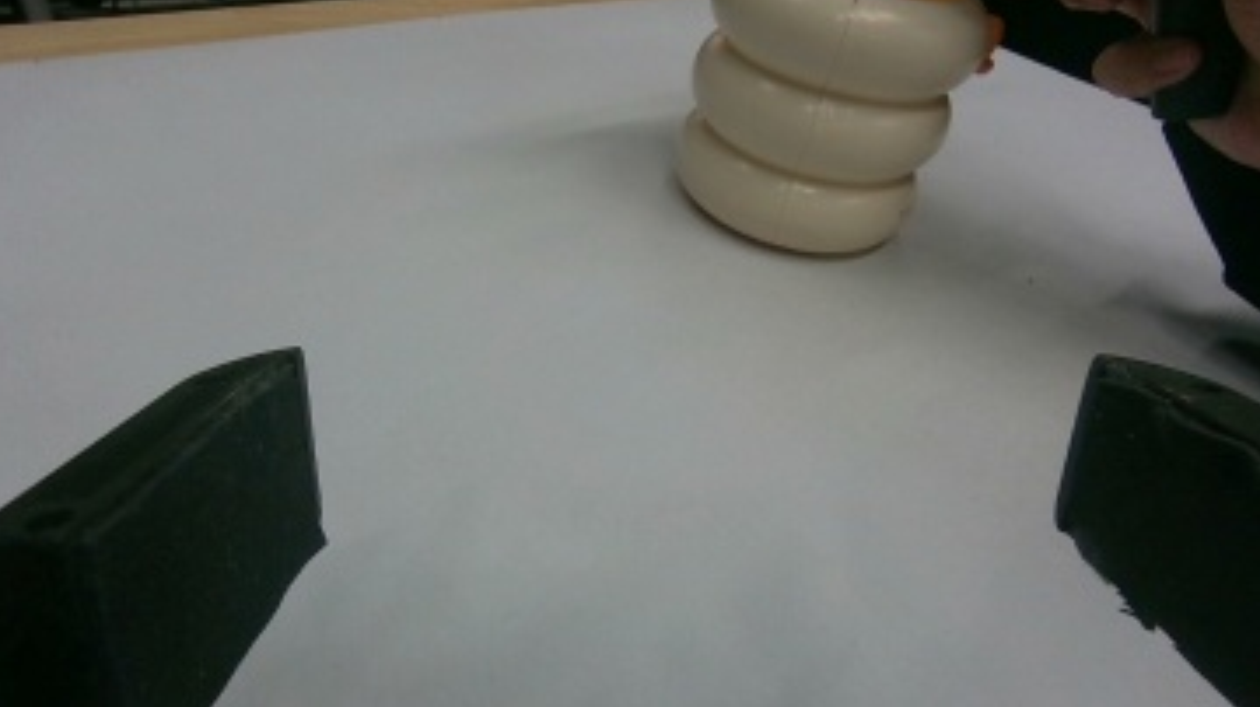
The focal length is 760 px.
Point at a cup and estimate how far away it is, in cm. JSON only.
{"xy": [831, 64], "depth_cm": 25.4}
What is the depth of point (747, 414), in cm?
23.1
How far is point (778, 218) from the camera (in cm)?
29.2
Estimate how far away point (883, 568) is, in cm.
19.4
